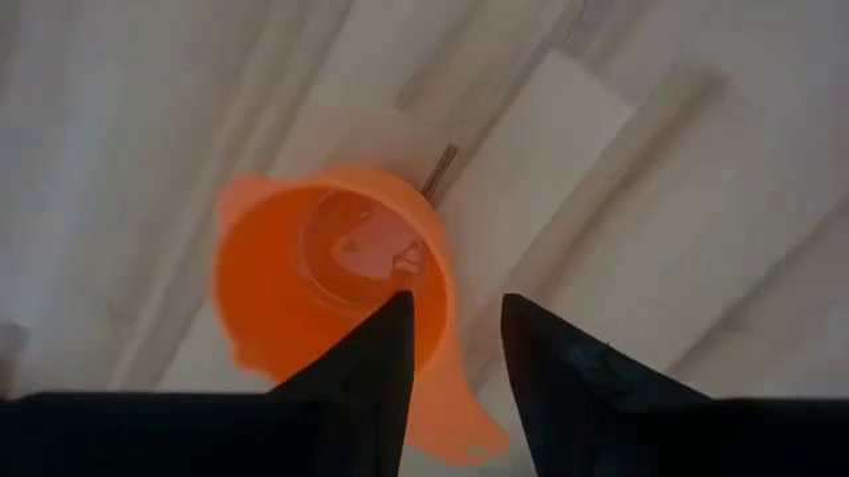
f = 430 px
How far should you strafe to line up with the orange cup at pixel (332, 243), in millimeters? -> Left 52 mm.
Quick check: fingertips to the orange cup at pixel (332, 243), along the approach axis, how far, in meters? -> 0.080 m.
